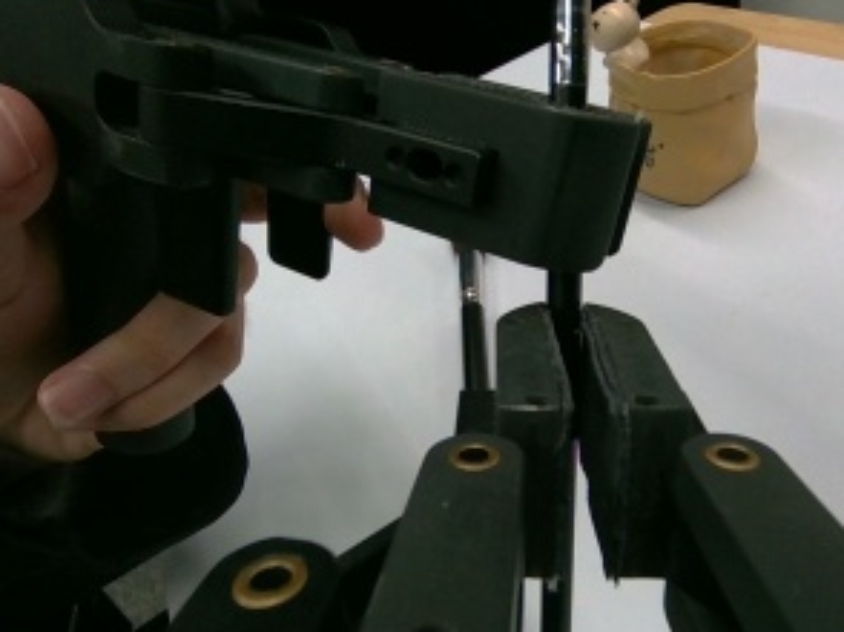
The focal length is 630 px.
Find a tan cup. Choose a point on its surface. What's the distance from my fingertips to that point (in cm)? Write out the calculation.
Where the fingertips would meet: pixel (559, 354), depth ~ 11.2 cm
Tan cup: pixel (690, 87), depth ~ 30.3 cm
Ahead = object depth - fingertip depth = 30.3 - 11.2 = 19.1 cm
Right of the fingertips ~ 7.9 cm
Down from the fingertips ~ -11.9 cm
Distance = sqrt(ahead**2 + right**2 + down**2) = sqrt(19.1**2 + 7.9**2 + (-11.9)**2) = 23.9 cm
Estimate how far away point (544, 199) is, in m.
0.091
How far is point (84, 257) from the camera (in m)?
0.150
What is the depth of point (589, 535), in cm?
22.4
